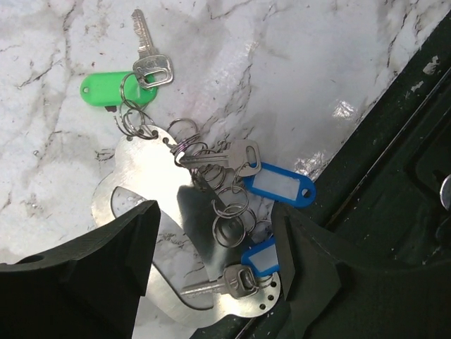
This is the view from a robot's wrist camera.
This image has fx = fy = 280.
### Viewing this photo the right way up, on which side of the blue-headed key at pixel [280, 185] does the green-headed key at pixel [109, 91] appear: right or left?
left

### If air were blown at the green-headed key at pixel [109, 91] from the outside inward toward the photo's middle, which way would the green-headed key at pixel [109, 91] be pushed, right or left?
right

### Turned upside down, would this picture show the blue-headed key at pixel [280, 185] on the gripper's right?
no

